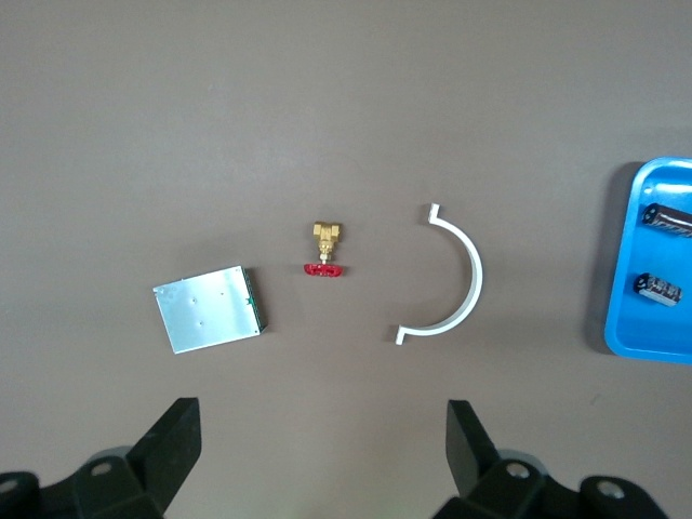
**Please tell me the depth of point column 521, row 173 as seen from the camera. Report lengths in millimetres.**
561 mm.

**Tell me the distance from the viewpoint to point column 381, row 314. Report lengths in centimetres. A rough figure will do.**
60 cm.

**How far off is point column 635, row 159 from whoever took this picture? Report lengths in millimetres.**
549 mm.

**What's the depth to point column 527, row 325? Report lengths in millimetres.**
589 mm.

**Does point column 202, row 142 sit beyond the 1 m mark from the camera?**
No.

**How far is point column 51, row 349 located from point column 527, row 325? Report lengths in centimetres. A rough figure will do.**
71 cm.

